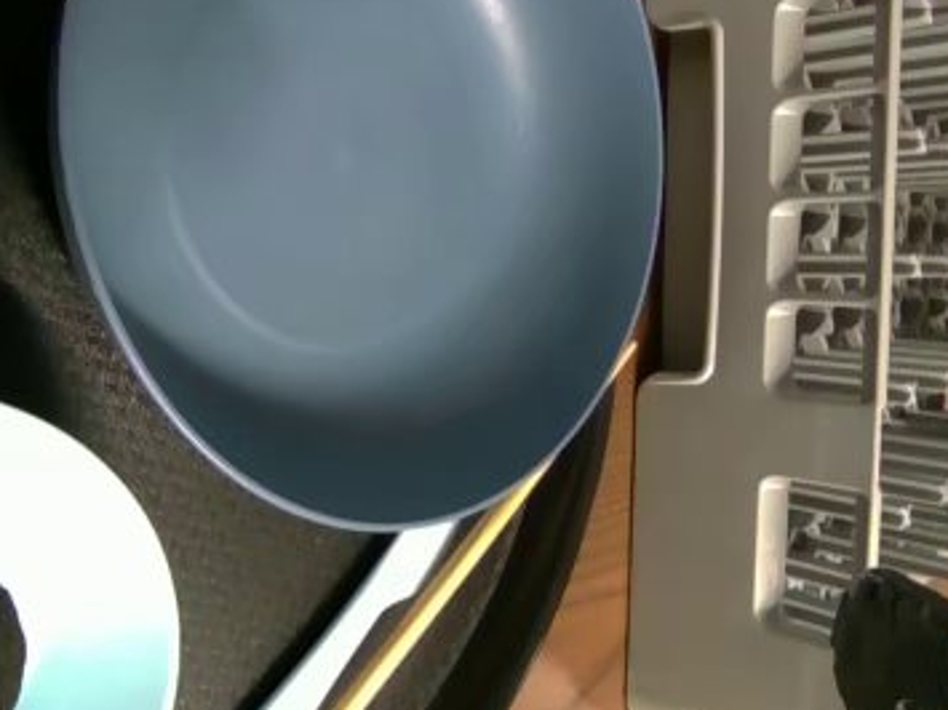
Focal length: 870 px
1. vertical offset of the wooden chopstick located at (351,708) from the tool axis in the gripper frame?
15.3 cm down
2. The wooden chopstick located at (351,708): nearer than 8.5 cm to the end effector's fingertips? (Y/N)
N
